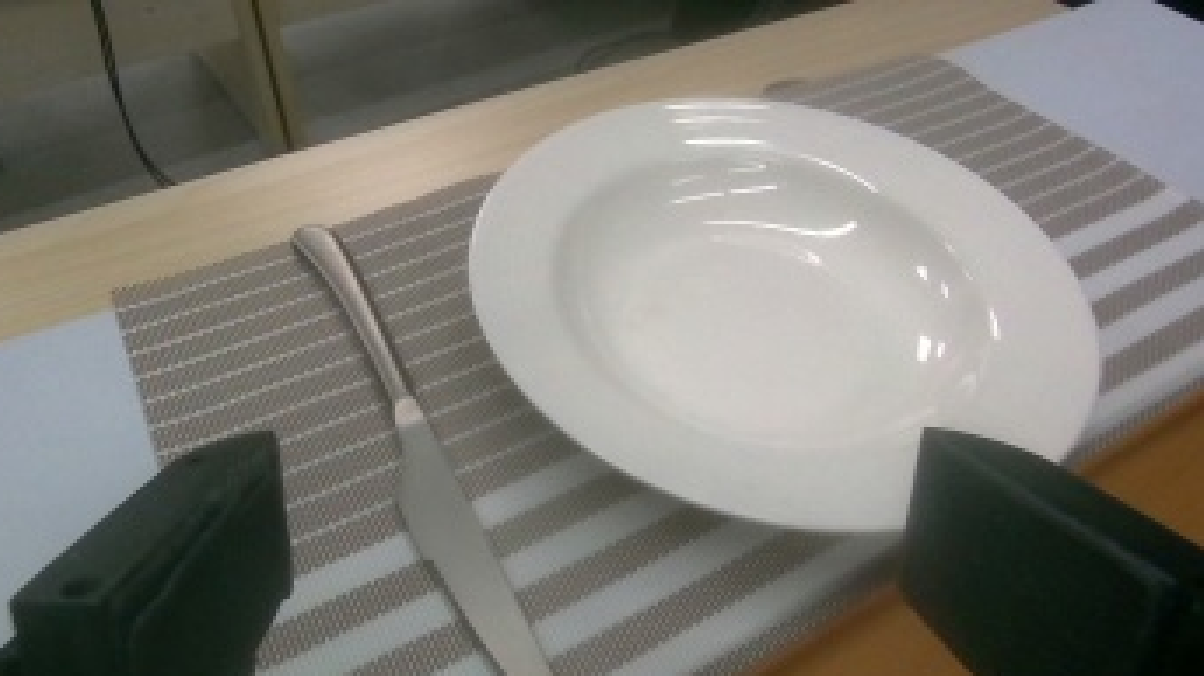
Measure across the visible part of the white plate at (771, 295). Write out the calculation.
Real size ≈ 20.5 cm
Edges: (480, 213), (1088, 416)
Apparent size = √((1088 - 480)² + (416 - 213)²) = 641 px
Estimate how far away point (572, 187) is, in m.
0.29
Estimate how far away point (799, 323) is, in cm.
28.6
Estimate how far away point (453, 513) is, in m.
0.24
